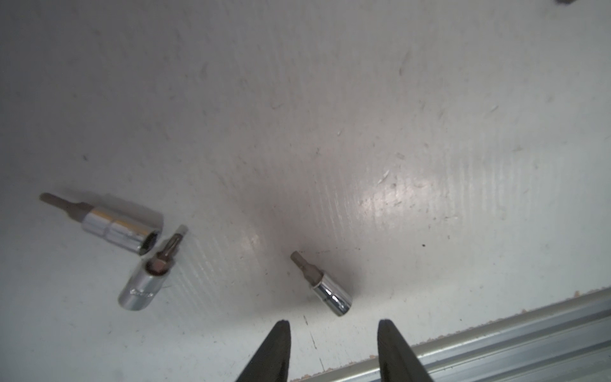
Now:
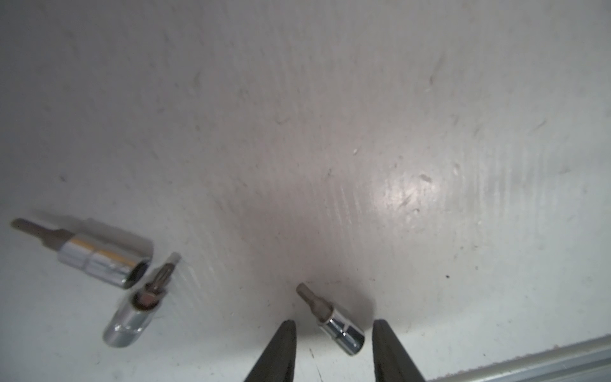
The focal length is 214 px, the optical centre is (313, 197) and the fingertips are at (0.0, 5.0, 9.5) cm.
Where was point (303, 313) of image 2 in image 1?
[297, 280]
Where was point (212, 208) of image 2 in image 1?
[215, 184]
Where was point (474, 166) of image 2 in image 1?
[440, 145]
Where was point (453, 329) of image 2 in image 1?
[432, 295]
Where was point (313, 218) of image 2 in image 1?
[304, 192]
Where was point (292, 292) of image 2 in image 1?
[287, 260]
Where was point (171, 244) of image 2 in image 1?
[179, 217]
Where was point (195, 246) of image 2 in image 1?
[201, 219]
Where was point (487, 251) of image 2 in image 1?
[457, 221]
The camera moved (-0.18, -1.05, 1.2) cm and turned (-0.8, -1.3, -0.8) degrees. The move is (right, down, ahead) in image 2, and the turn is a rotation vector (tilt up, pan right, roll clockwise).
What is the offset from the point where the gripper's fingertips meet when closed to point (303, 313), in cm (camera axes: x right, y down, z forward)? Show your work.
Same point in image 1: (297, 280)
Lens distortion: small
Corrected for the turn = (297, 280) rotated by (0.8, 1.3, 0.8) degrees = (301, 276)
Shift in y = 276 - 313 = -37 px
Pixels from centre = 276 - 197 = 79 px
Depth = (focal length * move down - pixels from centre * move ahead) / shift = (214 * (-1.05) - 79 * 1.2) / (-37) = (-224.7 - 94.8) / (-37) = -319.5 / (-37) = 8.6 cm
Right of the camera ≈ -0.4 cm
Down from the camera ≈ 4.4 cm
Offset = (right, down, depth) - fingertips = (-0.4, 4.4, 8.6) - (0.0, 5.0, 9.5) = (-0.4, -0.6, -0.9) cm
Would closing now pinch that exact spot? yes
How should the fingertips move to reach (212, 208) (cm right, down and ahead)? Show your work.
Same point in image 1: (215, 184)
Lens distortion: small
Corrected for the turn = (215, 184) rotated by (0.8, 1.3, 0.8) degrees = (221, 180)
Shift in y = 180 - 208 = -28 px
Pixels from centre = 180 - 197 = -17 px
Depth = (focal length * move down - pixels from centre * move ahead) / shift = (214 * (-1.05) - (-17) * 1.2) / (-28) = (-224.7 - (-20.4)) / (-28) = -204.3 / (-28) = 7.3 cm
Right of the camera = (x - centre x) * depth / focal length = (212 - 313) * 7.3 / 214 = -3.4 cm
Down from the camera = (y - centre y) * depth / focal length = (208 - 197) * 7.3 / 214 = 0.4 cm
Offset = (right, down, depth) - fingertips = (-3.4, 0.4, 7.3) - (0.0, 5.0, 9.5) = (-3.4, -4.6, -2.2) cm
Would closing now pinch that exact spot? no
